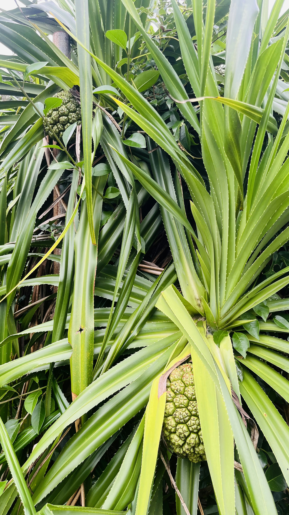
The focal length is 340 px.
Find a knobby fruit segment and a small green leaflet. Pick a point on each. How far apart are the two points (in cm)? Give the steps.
Knobby fruit segment: pixel (183, 415), depth: about 65.3 cm
Small green leaflet: pixel (38, 416), depth: about 76.8 cm
Gap across the image: about 31.6 cm
Depth gap = 76.8 - 65.3 = 11.5 cm
Straight-line distance = sqrt(gap across the image^2 + depth gap^2) = sqrt(31.6^2 + 11.5^2) = 33.6 cm
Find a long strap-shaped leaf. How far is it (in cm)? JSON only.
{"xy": [84, 294], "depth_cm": 79.4}
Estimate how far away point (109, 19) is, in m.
0.981
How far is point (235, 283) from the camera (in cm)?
75.8
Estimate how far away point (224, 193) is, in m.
0.789
